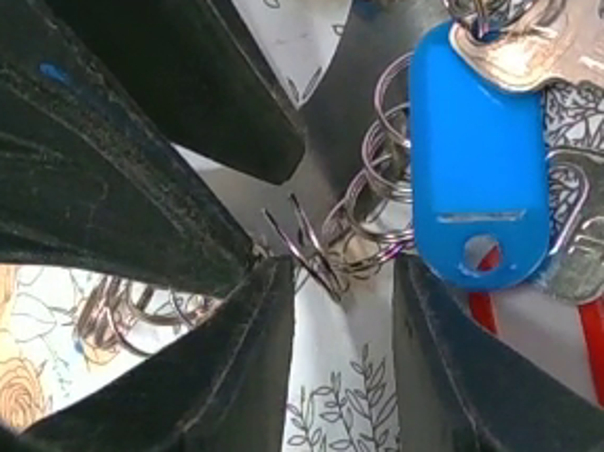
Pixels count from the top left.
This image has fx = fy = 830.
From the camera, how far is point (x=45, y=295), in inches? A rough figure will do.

I'd say 9 inches.

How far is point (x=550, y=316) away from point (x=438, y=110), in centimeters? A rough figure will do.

About 4 centimeters.

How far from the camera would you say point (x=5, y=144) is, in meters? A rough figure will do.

The depth is 0.12 meters.

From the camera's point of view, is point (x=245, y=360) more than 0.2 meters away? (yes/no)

no

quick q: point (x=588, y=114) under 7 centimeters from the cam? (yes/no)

no

